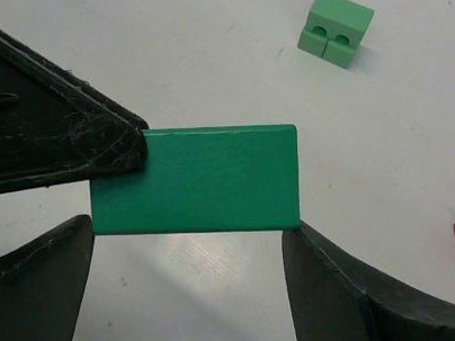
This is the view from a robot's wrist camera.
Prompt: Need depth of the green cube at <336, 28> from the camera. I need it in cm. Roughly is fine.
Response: Estimated at 45 cm.

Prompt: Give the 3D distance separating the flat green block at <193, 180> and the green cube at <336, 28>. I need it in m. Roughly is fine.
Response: My estimate is 0.38 m.

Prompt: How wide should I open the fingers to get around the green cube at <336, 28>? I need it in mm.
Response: roughly 58 mm

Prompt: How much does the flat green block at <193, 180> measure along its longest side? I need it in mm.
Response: around 59 mm

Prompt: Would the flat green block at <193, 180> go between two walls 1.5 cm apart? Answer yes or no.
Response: No.

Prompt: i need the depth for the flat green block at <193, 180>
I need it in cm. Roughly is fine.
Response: 12 cm from the camera.

